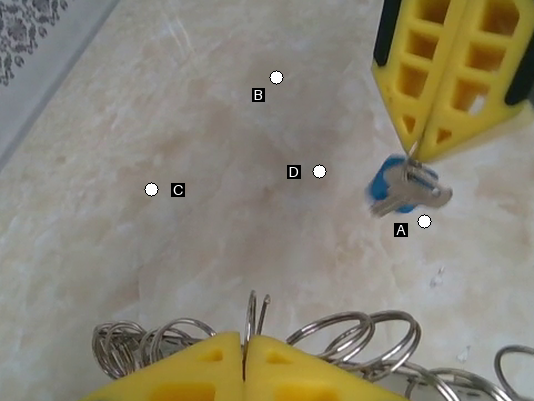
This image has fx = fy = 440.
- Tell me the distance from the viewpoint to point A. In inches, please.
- Approximately 13.1 inches
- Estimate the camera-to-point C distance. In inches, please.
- Approximately 16.7 inches
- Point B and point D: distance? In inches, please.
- Approximately 5.5 inches
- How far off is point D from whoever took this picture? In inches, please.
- Approximately 15.1 inches
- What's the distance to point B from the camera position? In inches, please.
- Approximately 18.4 inches
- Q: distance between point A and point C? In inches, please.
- Approximately 9.8 inches
